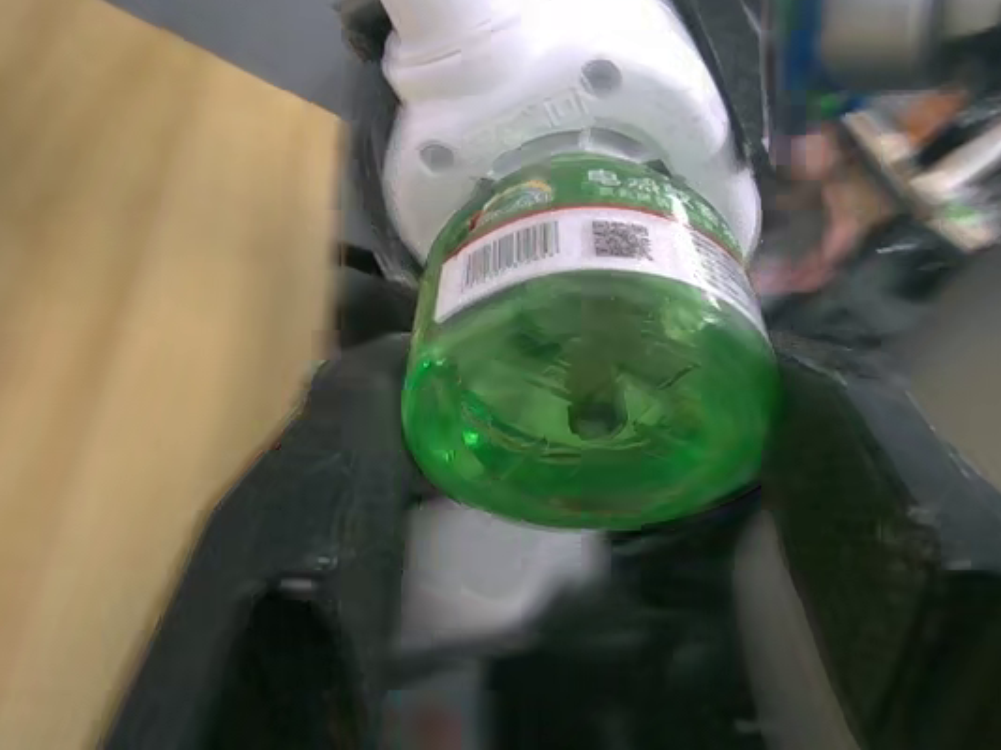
Looking at the green bottle, how wide is it (centimeters)? A rough figure will do. Leave out the unit. 4
what is distance of the green bottle to the camera
In centimeters, please. A rough figure will do. Leave out the unit. 8
